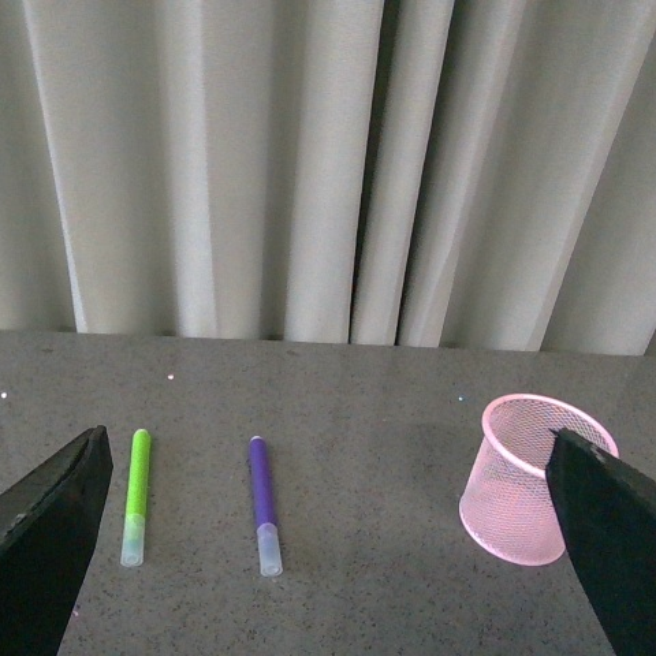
Q: Suppose a camera move to centre the pink cup is too large. Which side of centre will the pink cup end up on, right or left?
A) left B) right
A: A
Q: Which side of the image has the pink cup in it, right or left?
A) left B) right
A: B
